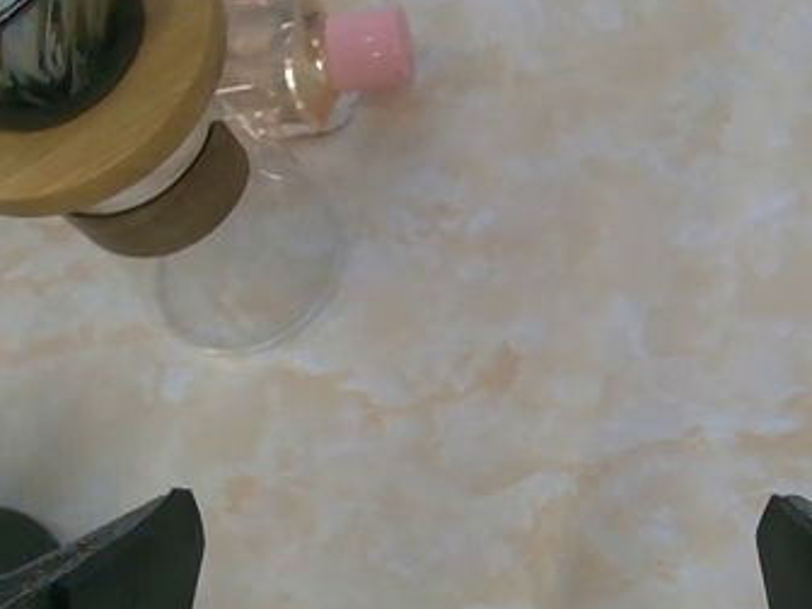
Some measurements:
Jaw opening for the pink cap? 34 mm
